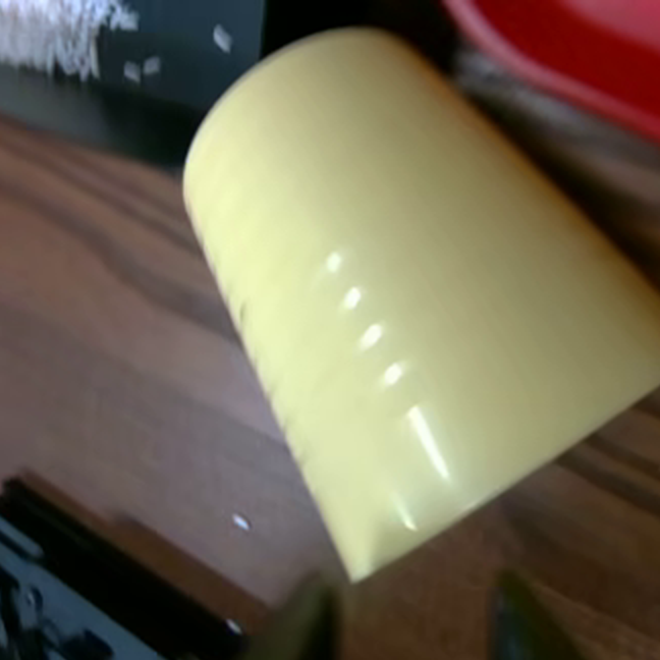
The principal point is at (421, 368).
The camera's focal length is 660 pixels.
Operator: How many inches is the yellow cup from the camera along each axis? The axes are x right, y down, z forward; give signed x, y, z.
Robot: 0.2, -0.2, 3.8
